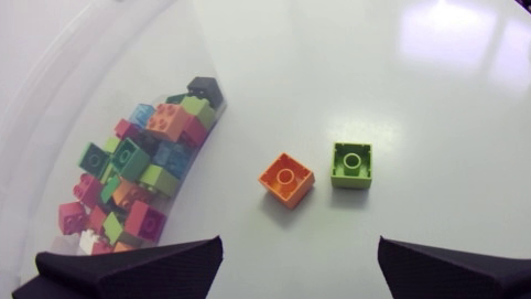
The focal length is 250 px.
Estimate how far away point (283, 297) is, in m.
0.177
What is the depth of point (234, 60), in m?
0.309
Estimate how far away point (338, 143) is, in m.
0.198
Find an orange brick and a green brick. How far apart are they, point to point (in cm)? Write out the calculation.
Orange brick: at (285, 179), depth ≈ 20.3 cm
Green brick: at (353, 166), depth ≈ 20.4 cm
Gap across the image ≈ 5.7 cm
Depth gap = 20.4 - 20.3 = 0.1 cm
Straight-line distance = √(gap across the image² + depth gap²) = √(5.7² + 0.1²) = 5.7 cm
